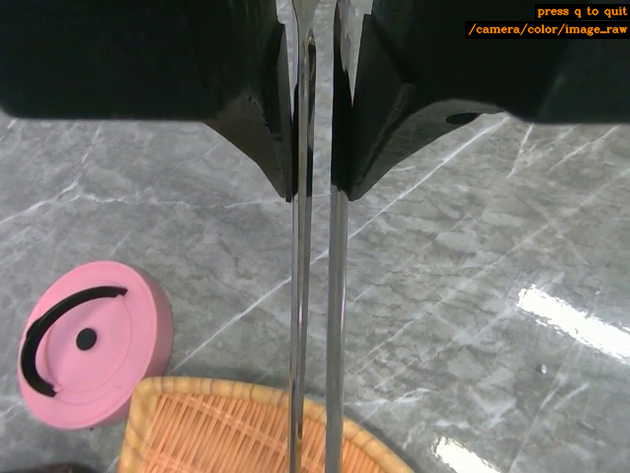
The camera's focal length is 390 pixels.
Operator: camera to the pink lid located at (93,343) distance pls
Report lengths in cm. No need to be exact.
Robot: 28 cm
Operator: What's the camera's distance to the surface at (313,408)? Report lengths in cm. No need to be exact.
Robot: 22 cm
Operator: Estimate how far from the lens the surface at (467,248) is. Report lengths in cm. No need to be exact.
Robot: 26 cm
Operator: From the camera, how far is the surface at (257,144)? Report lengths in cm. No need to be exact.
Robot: 9 cm
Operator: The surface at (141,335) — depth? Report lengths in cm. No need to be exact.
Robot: 28 cm
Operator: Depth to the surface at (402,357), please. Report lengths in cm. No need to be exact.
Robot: 24 cm
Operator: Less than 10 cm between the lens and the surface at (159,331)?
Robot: no
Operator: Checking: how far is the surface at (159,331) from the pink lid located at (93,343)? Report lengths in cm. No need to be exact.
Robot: 5 cm
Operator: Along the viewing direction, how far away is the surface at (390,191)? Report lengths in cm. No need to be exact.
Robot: 29 cm
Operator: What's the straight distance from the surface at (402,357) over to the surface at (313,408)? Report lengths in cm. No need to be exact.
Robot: 6 cm
